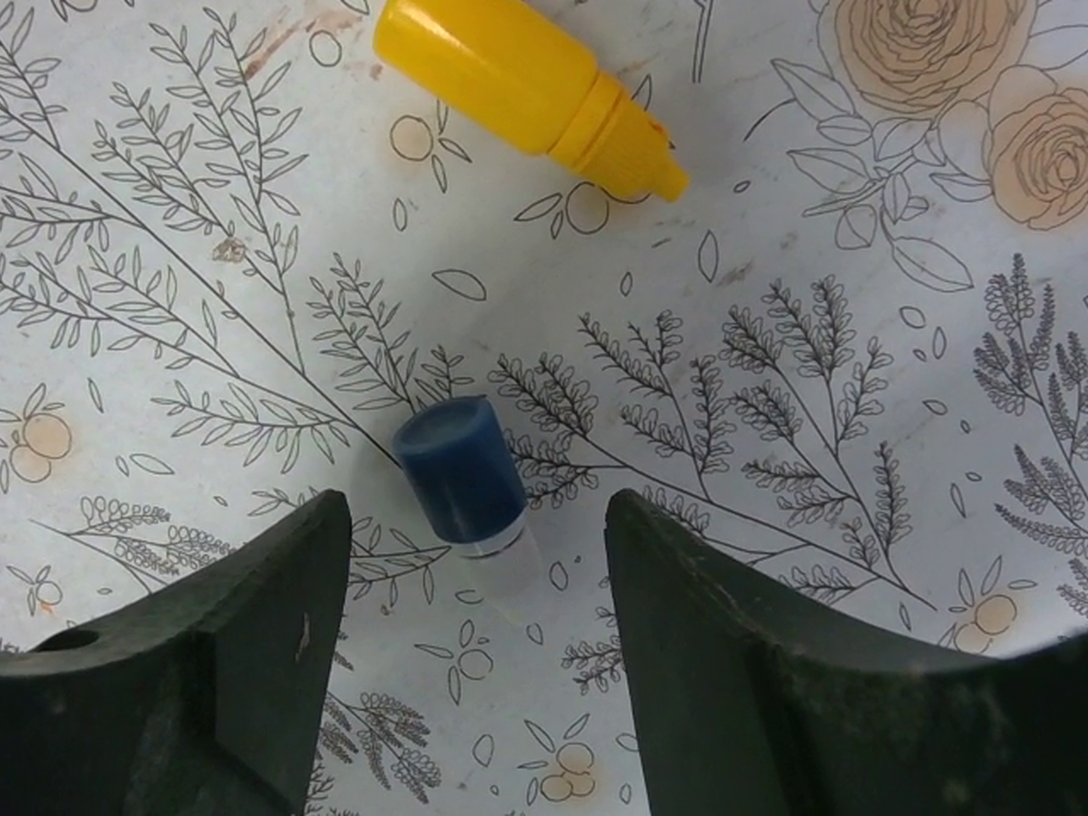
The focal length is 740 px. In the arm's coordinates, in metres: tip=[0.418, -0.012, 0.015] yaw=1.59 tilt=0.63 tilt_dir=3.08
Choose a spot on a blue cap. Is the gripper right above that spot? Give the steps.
Blue cap: at (449, 449)
Going straight down, the gripper lands at: (475, 506)
Error right in the image ≈ -0.005 m
Error up in the image ≈ 0.015 m
Image right, in the arm's axes = (cos(yaw), sin(yaw)) = (cos(1.59), sin(1.59)) = (-0.019, 1.000)
Image up, in the arm's axes = (-sin(yaw), cos(yaw)) = (-1.000, -0.019)
Move = error right × image right + error up × image up = -0.005 × (-0.019, 1.000) + 0.015 × (-1.000, -0.019) = (-0.015, -0.005) m
Target = tip + move = (0.418, -0.012) + (-0.015, -0.005) = (0.403, -0.017) m
Distance to move = √((-0.015)² + (-0.005)²) = 0.016 m
Lined up (within 0.02 m)? 0.016 < 0.02, so yes
